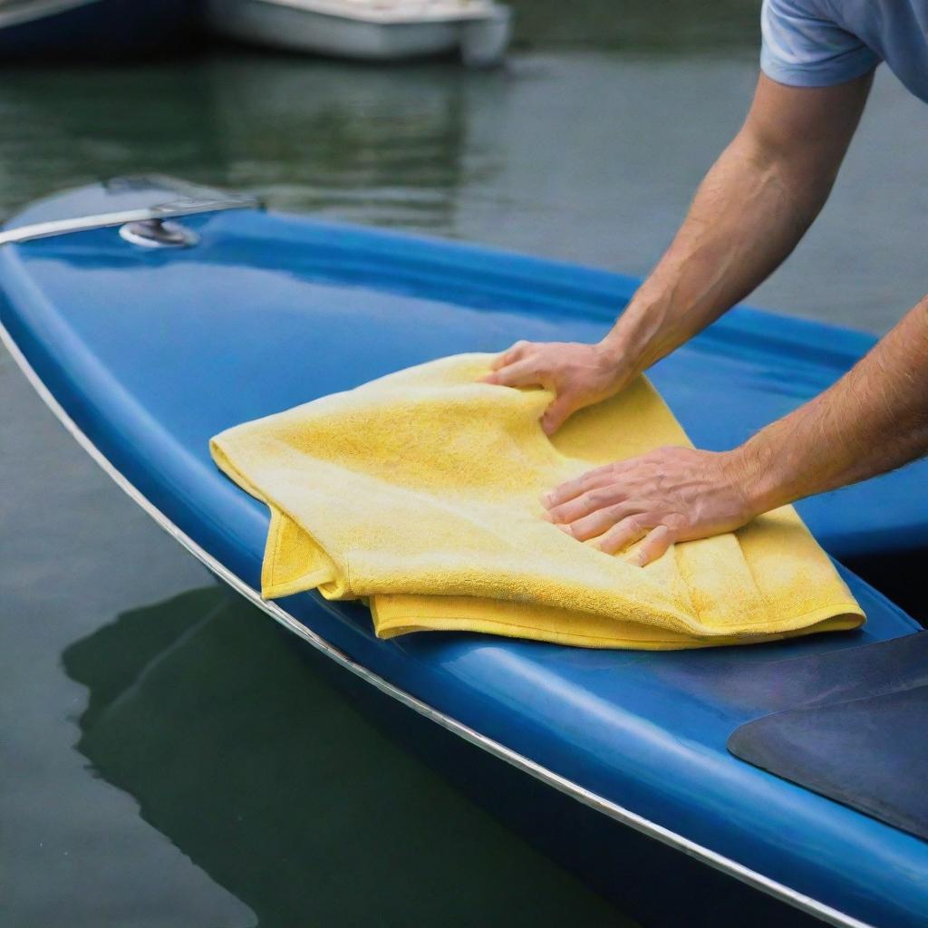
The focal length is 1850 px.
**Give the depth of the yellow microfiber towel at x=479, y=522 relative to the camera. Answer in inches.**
61.6 in

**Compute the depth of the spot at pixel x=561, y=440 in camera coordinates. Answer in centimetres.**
176.9 cm

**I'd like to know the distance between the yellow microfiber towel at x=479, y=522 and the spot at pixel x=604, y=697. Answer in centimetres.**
20.1 cm

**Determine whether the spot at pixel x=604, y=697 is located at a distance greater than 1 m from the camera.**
yes

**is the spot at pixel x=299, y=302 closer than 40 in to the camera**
no

